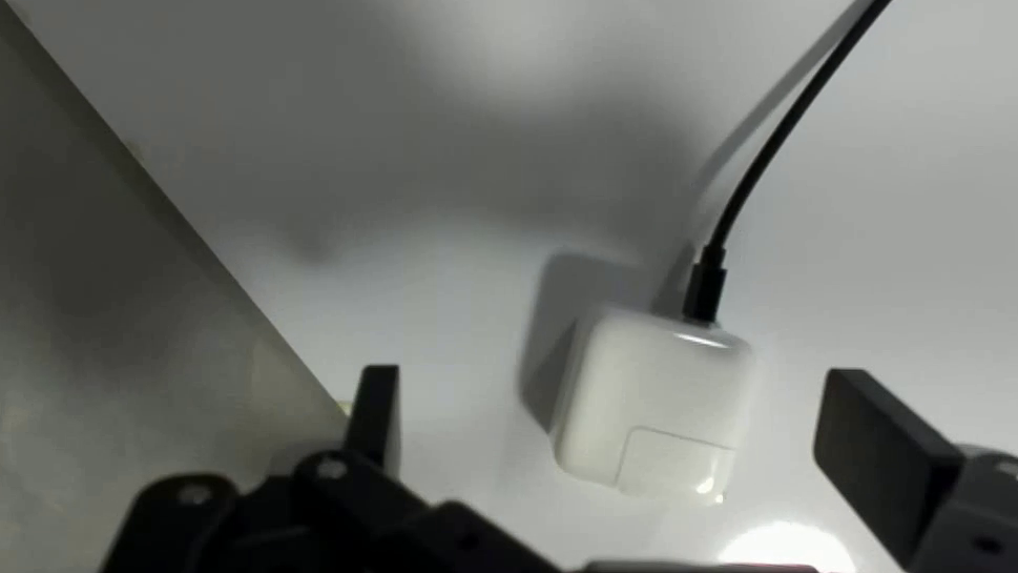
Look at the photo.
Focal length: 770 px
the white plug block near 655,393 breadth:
0.047 m
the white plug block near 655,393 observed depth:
0.196 m
